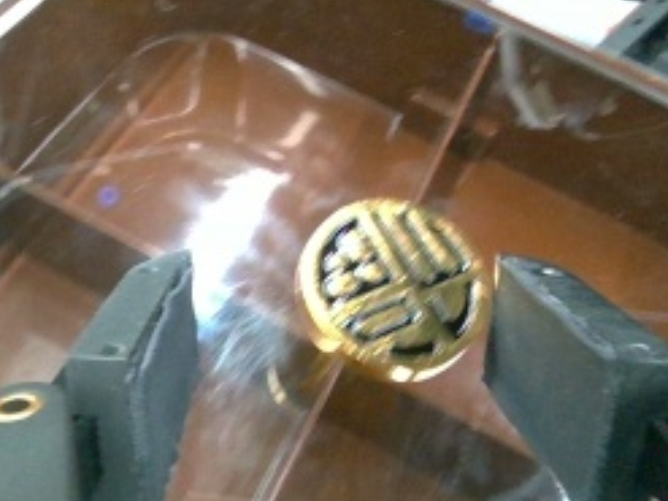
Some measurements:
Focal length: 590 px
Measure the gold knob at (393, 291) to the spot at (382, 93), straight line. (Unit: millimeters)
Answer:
142 mm.
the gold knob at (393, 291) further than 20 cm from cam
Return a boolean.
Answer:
False
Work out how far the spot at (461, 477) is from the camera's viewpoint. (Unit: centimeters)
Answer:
17.1 cm.
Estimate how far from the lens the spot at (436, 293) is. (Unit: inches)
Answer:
4.0 in.
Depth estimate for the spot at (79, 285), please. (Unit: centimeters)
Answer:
17.4 cm.
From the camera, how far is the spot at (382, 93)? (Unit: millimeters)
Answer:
225 mm.
